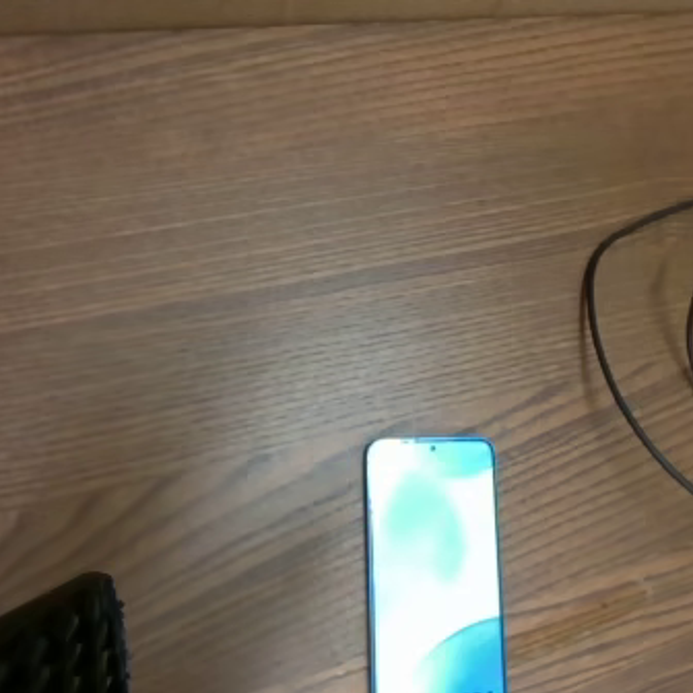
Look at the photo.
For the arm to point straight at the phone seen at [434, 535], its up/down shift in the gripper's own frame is 17.5 centimeters down.
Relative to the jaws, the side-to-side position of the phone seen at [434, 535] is 0.7 centimeters to the left.
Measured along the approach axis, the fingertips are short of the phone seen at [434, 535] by 22.6 centimeters.
